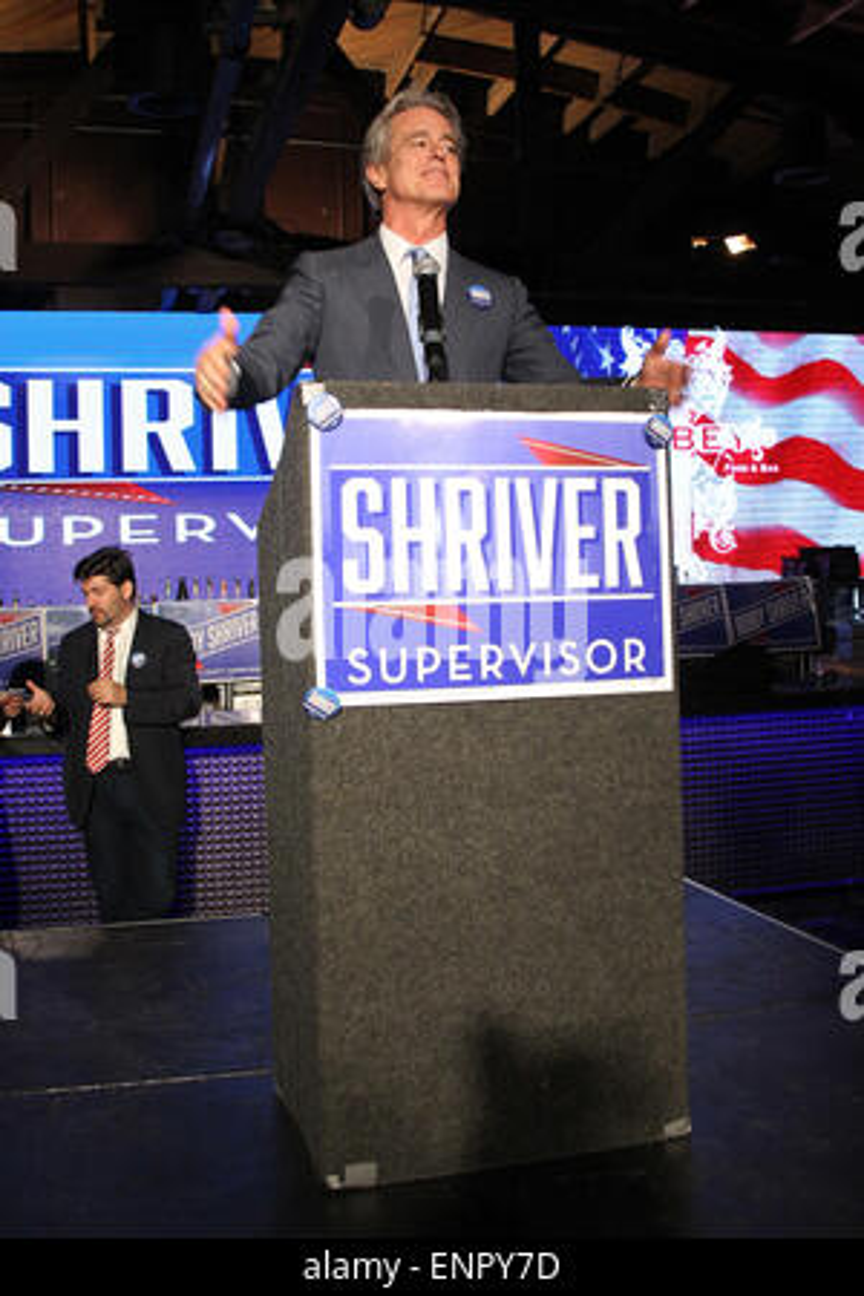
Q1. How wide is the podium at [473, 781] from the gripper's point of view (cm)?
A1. 64.7 cm.

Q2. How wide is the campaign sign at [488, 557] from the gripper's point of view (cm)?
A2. 55.8 cm.

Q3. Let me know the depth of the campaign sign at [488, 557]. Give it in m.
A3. 2.881 m.

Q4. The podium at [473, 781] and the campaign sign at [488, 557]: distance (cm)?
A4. 35.7 cm.

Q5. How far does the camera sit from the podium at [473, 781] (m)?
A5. 2.853 m.

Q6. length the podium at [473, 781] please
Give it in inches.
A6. 48.8 in.

